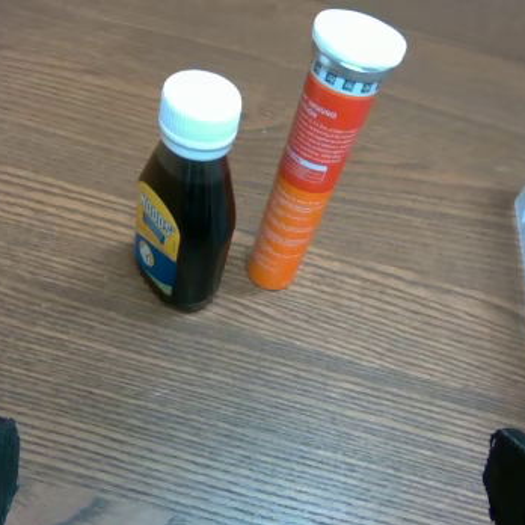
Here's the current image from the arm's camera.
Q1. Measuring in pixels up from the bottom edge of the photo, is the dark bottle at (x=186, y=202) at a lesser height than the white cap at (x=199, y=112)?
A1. Yes

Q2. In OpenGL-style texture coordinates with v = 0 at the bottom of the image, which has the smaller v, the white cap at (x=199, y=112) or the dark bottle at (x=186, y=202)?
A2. The dark bottle

